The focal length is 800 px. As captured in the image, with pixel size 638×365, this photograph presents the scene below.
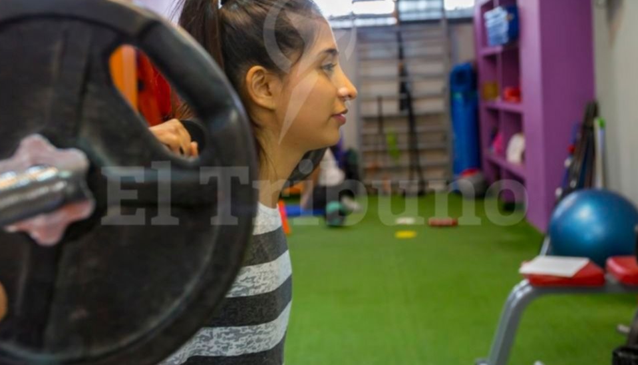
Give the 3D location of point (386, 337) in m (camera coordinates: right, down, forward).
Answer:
(0.34, 0.77, 4.06)

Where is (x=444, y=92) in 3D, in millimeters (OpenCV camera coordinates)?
(1644, -1180, 10508)

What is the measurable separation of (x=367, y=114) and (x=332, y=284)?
5.70m

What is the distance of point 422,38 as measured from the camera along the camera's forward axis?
34.8 feet

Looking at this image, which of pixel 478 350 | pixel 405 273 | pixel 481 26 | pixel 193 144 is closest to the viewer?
pixel 193 144

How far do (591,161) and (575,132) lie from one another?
0.43 meters

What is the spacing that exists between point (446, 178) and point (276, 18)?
9584 millimetres

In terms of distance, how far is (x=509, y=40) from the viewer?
7234 mm

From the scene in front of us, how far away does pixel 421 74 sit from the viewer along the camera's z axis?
10.6 m

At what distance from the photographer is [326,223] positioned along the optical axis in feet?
24.9

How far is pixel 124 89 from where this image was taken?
6.75 meters

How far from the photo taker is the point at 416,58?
34.7ft

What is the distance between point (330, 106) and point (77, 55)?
2.08 ft

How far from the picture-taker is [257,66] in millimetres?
1079

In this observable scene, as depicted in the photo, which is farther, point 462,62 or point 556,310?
point 462,62

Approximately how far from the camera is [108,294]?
0.50 meters

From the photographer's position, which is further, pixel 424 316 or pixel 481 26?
pixel 481 26

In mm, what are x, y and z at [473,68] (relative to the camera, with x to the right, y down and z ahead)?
(1901, -1398, 9894)

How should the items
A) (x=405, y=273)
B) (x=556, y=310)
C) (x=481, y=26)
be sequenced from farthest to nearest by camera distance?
(x=481, y=26) > (x=405, y=273) > (x=556, y=310)

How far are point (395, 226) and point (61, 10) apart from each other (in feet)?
23.3

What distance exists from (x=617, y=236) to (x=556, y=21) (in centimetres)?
225

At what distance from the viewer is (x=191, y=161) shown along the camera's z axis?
0.52 metres
